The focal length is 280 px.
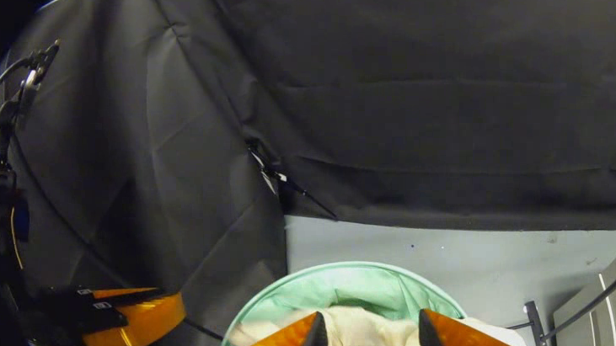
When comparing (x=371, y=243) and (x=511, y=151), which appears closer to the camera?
(x=511, y=151)

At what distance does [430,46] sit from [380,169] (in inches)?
19.76

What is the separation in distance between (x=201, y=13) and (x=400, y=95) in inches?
29.21

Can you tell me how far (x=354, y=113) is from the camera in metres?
0.80

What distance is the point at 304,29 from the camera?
0.67 meters

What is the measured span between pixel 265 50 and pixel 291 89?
17.5 cm

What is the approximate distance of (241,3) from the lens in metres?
0.67

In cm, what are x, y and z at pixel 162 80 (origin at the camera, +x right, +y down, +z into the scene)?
(-49.8, -34.4, 74.2)

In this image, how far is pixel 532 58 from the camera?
18.13 inches

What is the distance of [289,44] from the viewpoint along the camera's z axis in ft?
2.36

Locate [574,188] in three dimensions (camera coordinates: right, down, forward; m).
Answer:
(0.954, 0.046, 0.612)

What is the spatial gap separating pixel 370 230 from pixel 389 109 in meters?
0.65

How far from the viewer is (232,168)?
0.92 meters

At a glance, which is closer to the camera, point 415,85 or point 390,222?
point 415,85

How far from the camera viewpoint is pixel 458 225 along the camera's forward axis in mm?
955

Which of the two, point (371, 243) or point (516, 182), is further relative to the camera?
point (371, 243)

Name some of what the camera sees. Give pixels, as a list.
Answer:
- hamper (351, 284)
- thin metal post (535, 327)
- pale grey floor (500, 264)

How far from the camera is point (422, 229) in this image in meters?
1.05
